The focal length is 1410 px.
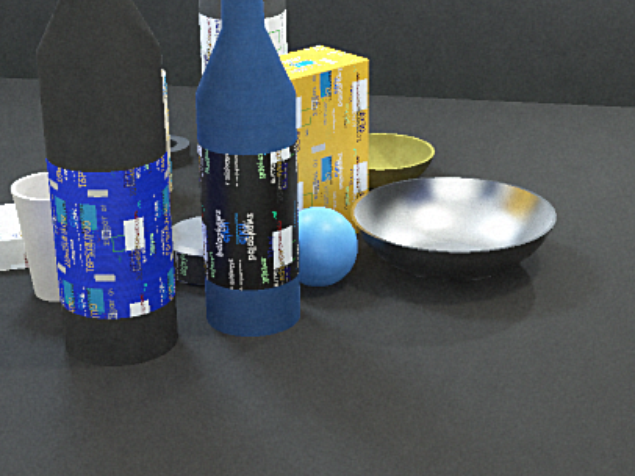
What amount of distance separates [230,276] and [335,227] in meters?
0.11

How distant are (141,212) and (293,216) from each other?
0.13 metres

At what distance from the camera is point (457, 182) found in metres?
1.29

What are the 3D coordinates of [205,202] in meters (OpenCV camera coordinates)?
(-0.086, -0.027, 1.078)

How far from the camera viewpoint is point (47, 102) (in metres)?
1.00

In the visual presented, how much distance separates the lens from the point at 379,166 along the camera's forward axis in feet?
4.75

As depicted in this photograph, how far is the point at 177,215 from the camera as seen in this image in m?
1.34

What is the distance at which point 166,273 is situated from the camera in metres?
1.06

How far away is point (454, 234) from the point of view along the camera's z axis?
127.2 centimetres

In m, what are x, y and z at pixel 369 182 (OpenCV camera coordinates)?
(0.051, -0.054, 1.374)

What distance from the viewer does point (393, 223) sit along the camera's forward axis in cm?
126.4

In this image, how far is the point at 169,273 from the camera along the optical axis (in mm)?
1064

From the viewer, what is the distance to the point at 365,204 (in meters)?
1.25

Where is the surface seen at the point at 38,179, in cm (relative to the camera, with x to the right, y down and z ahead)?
(-23.3, -4.9, 117.6)
